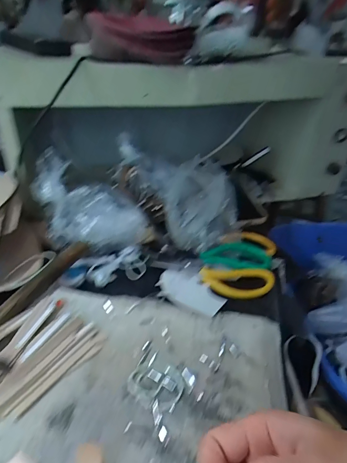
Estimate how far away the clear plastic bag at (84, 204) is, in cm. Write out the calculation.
Edge pixels: (35, 163), (148, 235)
Actual size ≈ 20.6 cm
Size in the image = √((148 − 35)² + (235 − 163)²) = 134 px
Focal length ≈ 340 px
Distance from the camera = focal length × actual size / size in the image = 340 × 20.6 / 134 = 52.3 cm
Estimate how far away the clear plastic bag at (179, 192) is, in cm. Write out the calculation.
Edge pixels: (124, 132), (199, 253)
Actual size ≈ 25.1 cm
Size in the image = √((199 − 124)² + (253 − 132)²) = 142 px
Distance from the camera = focal length × actual size / size in the image = 340 × 25.1 / 142 = 60.1 cm
